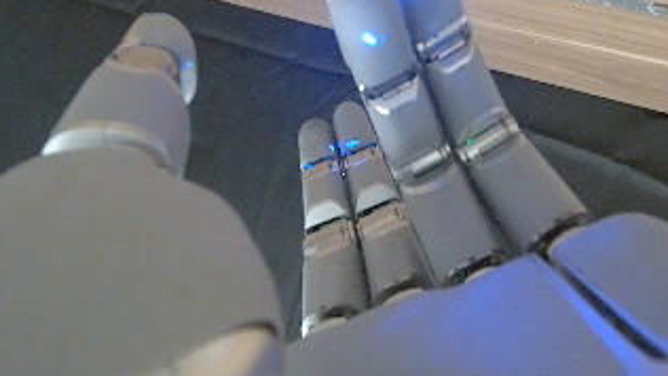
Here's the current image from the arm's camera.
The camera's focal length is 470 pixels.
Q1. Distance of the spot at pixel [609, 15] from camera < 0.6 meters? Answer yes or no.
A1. yes

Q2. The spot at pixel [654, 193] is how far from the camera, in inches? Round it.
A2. 18 inches

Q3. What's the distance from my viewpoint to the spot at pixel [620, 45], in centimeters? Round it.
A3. 32 centimeters

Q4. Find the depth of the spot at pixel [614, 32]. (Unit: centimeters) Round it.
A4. 30 centimeters

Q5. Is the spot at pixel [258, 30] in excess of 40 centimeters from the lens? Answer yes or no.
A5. yes

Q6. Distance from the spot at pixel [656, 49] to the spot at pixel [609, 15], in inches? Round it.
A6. 2 inches

